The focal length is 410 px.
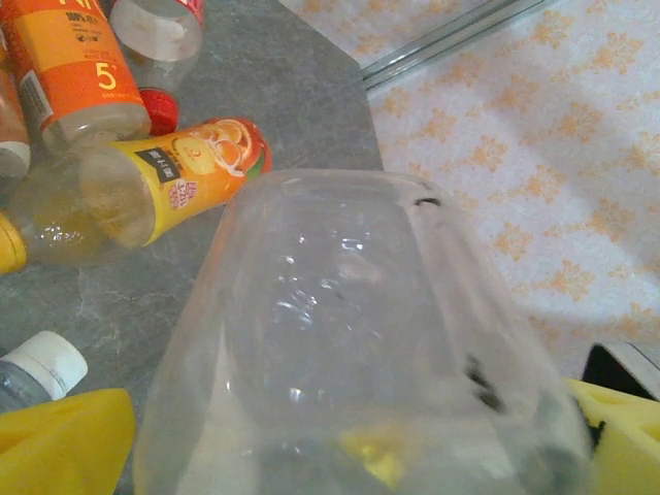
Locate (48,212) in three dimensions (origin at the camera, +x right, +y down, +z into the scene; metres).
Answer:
(-0.132, -0.017, 0.192)

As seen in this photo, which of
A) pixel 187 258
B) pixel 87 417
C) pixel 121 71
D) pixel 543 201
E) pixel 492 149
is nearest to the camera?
pixel 87 417

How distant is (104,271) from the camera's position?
10.00 inches

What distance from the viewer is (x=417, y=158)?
692 mm

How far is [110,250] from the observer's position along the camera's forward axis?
0.219 meters

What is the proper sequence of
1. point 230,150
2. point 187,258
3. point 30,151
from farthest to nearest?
point 187,258 → point 230,150 → point 30,151

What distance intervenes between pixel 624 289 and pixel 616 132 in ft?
0.681

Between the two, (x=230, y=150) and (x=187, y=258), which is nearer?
(x=230, y=150)

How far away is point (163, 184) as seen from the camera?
0.228 meters

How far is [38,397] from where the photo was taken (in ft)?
0.563

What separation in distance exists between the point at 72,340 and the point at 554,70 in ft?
2.170

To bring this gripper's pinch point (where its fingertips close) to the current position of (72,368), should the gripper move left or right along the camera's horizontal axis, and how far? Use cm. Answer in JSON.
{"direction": "left", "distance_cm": 11.7}

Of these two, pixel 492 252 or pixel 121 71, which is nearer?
pixel 121 71

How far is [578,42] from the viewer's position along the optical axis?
559mm

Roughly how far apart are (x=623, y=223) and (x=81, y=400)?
2.064 ft

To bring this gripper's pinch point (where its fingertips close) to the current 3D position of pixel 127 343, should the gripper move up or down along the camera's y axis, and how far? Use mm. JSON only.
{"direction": "down", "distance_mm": 25}

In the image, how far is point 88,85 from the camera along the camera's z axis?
8.28 inches

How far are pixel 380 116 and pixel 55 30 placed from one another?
0.594 meters

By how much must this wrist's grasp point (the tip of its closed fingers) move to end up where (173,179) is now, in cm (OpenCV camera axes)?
(-9.0, -7.5, 14.3)

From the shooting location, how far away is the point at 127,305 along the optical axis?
0.853ft

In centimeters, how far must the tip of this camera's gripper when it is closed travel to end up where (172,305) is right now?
22.3

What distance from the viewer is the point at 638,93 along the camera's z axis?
520mm

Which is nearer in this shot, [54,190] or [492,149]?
[54,190]

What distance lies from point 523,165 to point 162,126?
0.521 meters

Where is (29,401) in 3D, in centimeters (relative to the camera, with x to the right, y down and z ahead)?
(-12.4, 6.4, 16.8)

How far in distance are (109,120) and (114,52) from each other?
0.142ft

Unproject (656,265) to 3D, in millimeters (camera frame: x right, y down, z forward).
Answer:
(418, 21, 506)
